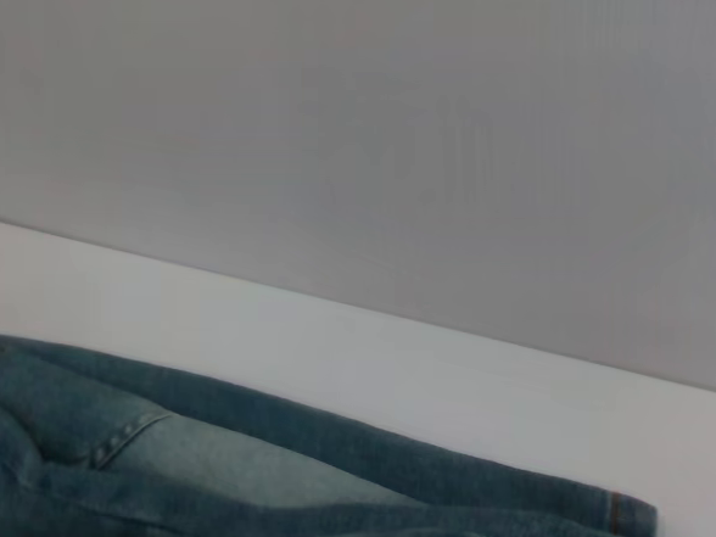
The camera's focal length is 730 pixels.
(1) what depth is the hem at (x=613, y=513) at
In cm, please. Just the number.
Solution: 26.6
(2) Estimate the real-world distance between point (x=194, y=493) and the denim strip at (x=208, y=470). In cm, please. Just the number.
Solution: 1.0
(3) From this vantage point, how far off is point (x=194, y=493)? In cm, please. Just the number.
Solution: 28.5
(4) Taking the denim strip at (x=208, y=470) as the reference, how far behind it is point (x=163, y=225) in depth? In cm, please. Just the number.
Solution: 18.7
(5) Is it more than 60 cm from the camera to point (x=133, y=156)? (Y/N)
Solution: N.
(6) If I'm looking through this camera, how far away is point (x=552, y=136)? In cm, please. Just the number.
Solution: 30.0
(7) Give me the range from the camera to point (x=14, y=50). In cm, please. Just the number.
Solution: 44.2
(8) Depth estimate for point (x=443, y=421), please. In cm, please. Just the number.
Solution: 34.1
